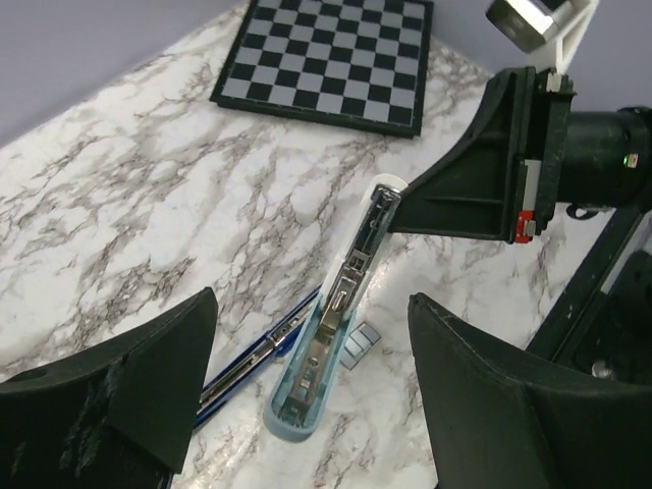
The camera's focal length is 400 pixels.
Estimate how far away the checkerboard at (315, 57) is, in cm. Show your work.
Physical span ~ 31.4 cm
Edges: (231, 49), (426, 69)
Span in pixels = sqrt((426 - 231)**2 + (69 - 49)**2) = 196 px
Depth = focal length * physical span / span in pixels = 400 * 31.4 / 196 = 64.1 cm
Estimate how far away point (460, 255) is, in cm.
52.4
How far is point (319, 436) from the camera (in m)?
0.424
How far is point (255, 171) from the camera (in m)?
0.563
